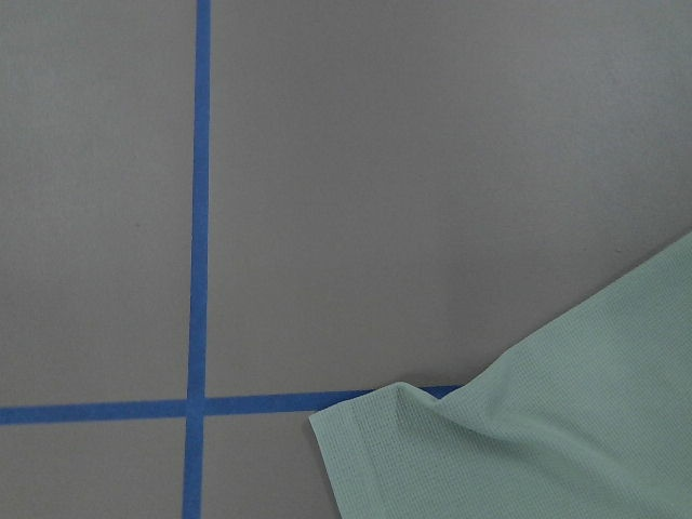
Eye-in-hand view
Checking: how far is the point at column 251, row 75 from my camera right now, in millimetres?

342 mm.

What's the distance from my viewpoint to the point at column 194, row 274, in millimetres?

305 mm.

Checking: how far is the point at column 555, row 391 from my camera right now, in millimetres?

286 mm.

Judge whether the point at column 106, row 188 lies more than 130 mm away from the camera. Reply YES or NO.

YES.

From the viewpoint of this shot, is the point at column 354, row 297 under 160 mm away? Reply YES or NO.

NO.

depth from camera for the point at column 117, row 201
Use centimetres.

31.8 cm.

